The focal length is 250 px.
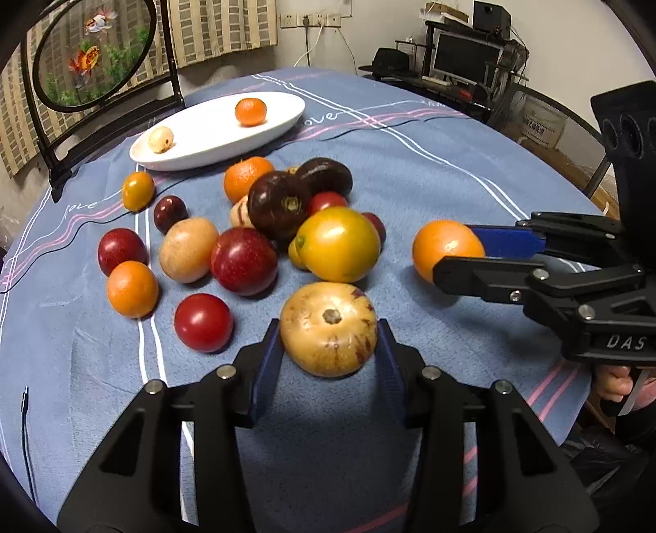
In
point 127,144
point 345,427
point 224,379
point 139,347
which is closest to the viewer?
point 224,379

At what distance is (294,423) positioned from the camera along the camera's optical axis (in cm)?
9.9

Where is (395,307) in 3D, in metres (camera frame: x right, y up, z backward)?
(0.038, -0.026, -0.137)

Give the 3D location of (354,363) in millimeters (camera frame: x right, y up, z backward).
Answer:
(12, -44, -103)

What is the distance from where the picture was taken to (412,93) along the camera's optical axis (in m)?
0.436

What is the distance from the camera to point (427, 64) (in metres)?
1.147

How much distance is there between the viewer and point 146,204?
0.214 m

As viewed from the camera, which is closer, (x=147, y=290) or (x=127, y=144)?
(x=147, y=290)

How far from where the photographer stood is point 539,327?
115mm

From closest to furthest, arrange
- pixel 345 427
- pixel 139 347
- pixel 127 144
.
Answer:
pixel 345 427 < pixel 139 347 < pixel 127 144

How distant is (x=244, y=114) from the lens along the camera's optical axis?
291 millimetres

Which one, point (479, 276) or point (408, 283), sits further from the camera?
point (408, 283)

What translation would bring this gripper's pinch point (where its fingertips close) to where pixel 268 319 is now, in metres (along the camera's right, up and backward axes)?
(-0.032, 0.003, -0.004)

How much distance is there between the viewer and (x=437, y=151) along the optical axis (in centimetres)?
25.9

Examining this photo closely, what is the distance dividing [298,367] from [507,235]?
0.133 metres

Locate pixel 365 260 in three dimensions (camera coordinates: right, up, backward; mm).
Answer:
(18, 0, -121)

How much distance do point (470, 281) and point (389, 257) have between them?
0.069m

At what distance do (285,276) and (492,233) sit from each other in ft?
0.413

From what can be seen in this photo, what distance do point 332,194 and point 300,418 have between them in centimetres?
13.8

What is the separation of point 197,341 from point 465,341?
0.463ft

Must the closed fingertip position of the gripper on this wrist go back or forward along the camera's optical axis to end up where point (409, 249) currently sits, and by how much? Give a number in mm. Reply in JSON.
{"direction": "forward", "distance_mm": 35}

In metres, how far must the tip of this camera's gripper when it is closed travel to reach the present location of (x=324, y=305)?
0.025

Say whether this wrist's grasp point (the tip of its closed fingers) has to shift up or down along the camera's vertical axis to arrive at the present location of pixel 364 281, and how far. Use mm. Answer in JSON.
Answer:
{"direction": "up", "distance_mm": 23}

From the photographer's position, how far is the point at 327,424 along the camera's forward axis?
0.323ft

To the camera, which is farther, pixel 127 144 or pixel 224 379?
pixel 127 144

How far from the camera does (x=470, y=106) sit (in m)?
0.776
